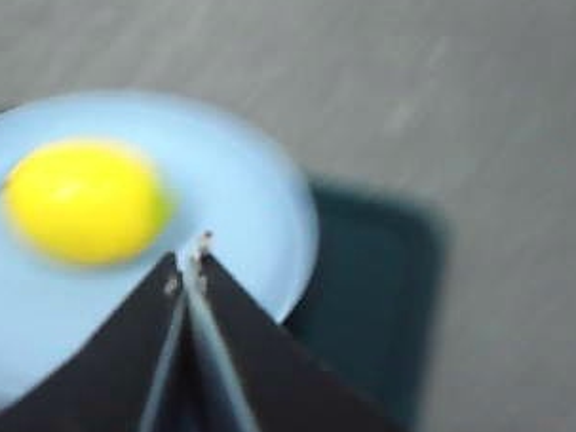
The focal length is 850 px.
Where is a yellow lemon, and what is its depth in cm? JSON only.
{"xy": [84, 198], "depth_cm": 37.1}
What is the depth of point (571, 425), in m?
0.347
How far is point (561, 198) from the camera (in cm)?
45.4
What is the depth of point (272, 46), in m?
0.571
